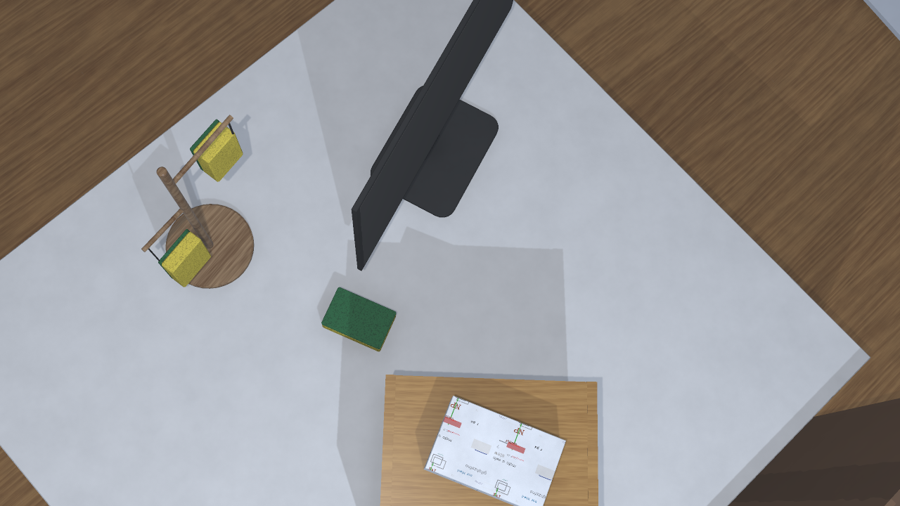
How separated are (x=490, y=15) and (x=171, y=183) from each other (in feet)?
1.897

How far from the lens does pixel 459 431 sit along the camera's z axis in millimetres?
1430

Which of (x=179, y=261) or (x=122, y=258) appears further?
(x=122, y=258)

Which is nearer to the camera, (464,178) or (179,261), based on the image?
(179,261)

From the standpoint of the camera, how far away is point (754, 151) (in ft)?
8.701

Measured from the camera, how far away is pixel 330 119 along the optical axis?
1843 mm

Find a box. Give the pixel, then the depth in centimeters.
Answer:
(494, 454), 142.5 centimeters

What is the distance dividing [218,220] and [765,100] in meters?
1.599

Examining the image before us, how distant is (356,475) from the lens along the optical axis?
5.535 feet

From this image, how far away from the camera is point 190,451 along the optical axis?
66.11 inches

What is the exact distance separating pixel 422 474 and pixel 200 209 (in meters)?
0.644

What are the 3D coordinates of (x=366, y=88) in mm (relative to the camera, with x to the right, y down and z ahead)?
(-155, -307, 1863)

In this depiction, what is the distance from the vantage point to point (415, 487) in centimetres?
145.7

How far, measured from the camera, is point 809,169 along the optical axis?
8.692 feet

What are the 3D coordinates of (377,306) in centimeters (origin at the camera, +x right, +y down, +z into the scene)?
(-12.4, 9.2, 172.8)

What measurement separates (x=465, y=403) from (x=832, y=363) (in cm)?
74.9

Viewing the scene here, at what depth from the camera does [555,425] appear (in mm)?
1493

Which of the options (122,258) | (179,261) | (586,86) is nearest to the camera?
(179,261)
